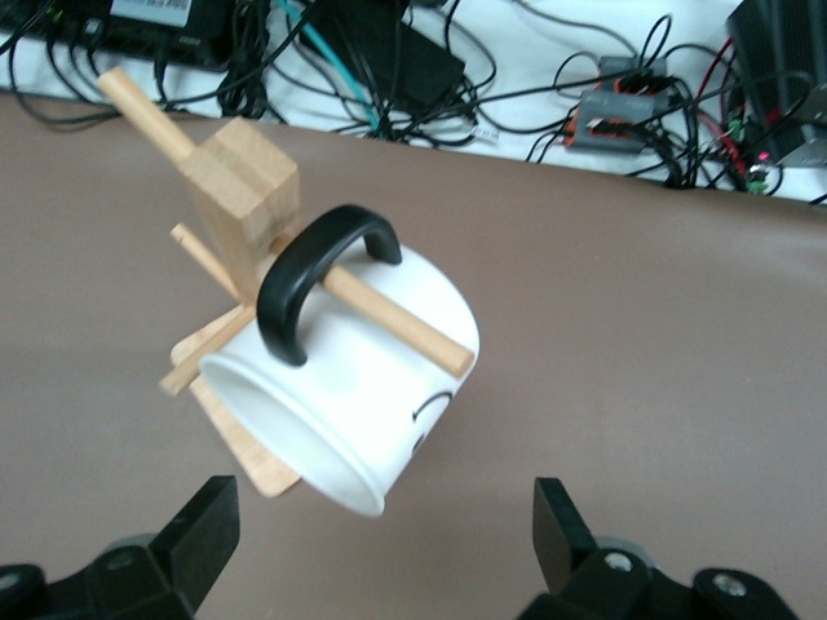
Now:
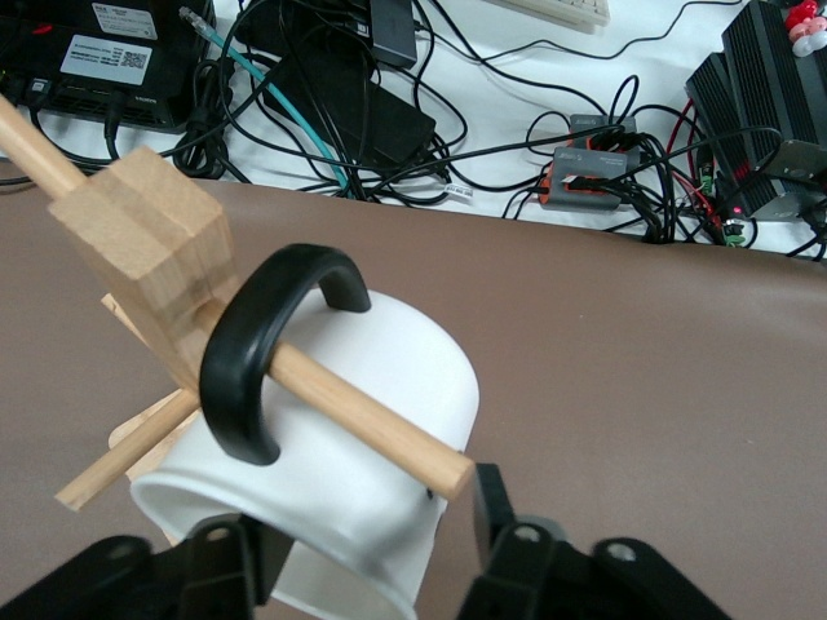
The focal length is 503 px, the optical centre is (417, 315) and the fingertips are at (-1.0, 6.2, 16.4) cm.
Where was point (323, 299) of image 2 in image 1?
[365, 248]
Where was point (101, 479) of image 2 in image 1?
[190, 371]
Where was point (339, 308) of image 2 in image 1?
[377, 257]
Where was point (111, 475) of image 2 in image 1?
[197, 368]
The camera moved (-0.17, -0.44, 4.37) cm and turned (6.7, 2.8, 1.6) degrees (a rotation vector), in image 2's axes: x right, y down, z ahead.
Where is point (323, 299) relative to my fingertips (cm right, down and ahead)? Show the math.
Match in image 1: (365, 248)
Lens distortion: small
With the camera's turn undone = (365, 248) rotated by (-6.7, -2.8, -1.6) degrees = (340, 309)
Parallax in x = 340 − 323 = 17 px
Pixels from centre = 340 − 417 = -77 px
Depth = (focal length × move right − pixels from centre × move ahead) / parallax = (503 × (-0.17) − (-77) × 4.37) / 17 = (-85.51 − (-336.49)) / 17 = 250.98 / 17 = 14.8 cm
Right of the camera = (x − centre x) × depth / focal length = (323 − 417) × 14.8 / 503 = -2.8 cm
Down from the camera = (y − centre y) × depth / focal length = (299 − 315) × 14.8 / 503 = -0.5 cm
Offset = (right, down, depth) − fingertips = (-2.8, -0.5, 14.8) − (-1.0, 6.2, 16.4) = (-1.8, -6.7, -1.6) cm
Would closing now pinch that exact spot? no
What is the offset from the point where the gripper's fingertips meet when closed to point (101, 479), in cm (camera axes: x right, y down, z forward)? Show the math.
Match in image 1: (190, 371)
Lens distortion: small
With the camera's turn undone = (190, 371) rotated by (-6.7, -2.8, -1.6) degrees = (157, 441)
Parallax in x = 157 − 101 = 56 px
Pixels from centre = 157 − 417 = -260 px
Depth = (focal length × move right − pixels from centre × move ahead) / parallax = (503 × (-0.17) − (-260) × 4.37) / 56 = (-85.51 − (-1136.2)) / 56 = 1050.69 / 56 = 18.8 cm
Right of the camera ≈ -12.0 cm
Down from the camera ≈ 6.2 cm
Offset = (right, down, depth) − fingertips = (-12.0, 6.2, 18.8) − (-1.0, 6.2, 16.4) = (-11.0, 0.0, 2.4) cm
Would closing now pinch that exact spot? no
